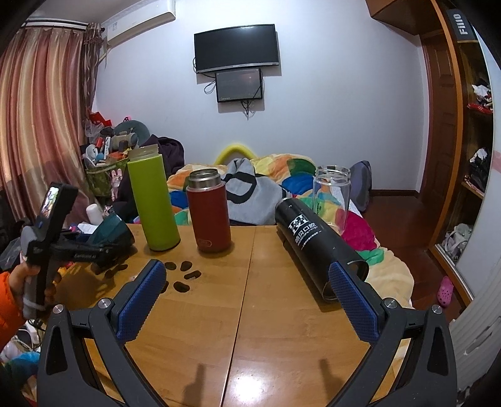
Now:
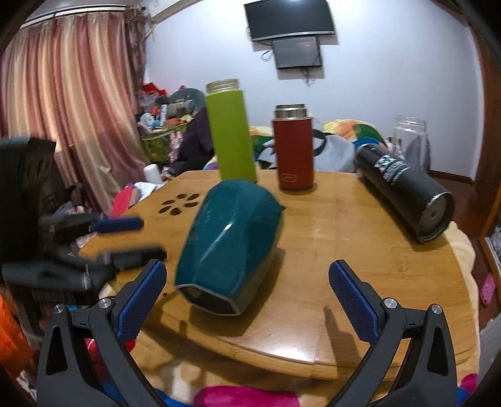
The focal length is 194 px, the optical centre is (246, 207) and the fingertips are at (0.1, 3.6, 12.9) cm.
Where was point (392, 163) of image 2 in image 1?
[305, 226]
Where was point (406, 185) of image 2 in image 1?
[315, 249]
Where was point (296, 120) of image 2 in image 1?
[208, 191]
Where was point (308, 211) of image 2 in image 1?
[220, 277]
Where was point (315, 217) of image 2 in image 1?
[225, 283]
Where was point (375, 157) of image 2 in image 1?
[293, 214]
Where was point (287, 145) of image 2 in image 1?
[201, 214]
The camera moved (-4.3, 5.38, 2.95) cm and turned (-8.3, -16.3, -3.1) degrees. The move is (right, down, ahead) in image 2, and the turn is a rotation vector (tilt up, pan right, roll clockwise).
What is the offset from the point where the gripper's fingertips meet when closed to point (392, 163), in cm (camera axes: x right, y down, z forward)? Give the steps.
Same point in image 1: (305, 226)
Lens distortion: too large to triangulate
Estimated depth ≈ 19.3 cm
Right of the camera ≈ 19.0 cm
Down from the camera ≈ -5.7 cm
Offset = (right, down, depth) - fingertips = (19.0, -5.7, 19.3) - (0.1, 3.6, 12.9) = (18.9, -9.3, 6.4) cm
Between the fingers? no
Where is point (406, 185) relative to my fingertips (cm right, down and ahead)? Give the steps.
Same point in image 1: (315, 249)
Lens distortion: too large to triangulate
Estimated depth ≈ 16.0 cm
Right of the camera ≈ 17.8 cm
Down from the camera ≈ -2.5 cm
Offset = (right, down, depth) - fingertips = (17.8, -2.5, 16.0) - (0.1, 3.6, 12.9) = (17.7, -6.1, 3.1) cm
Between the fingers? no
